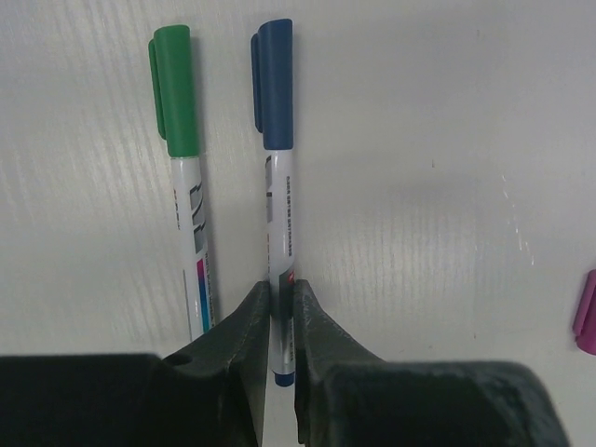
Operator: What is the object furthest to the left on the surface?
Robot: It is a white marker with a green cap.
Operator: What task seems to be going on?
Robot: Gripping a marker
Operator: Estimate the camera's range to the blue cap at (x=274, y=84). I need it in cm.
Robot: 12.1
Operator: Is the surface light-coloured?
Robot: Yes, the surface is a light greyish white.
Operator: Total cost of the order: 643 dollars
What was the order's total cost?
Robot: The order's total cost was 643 dollars.
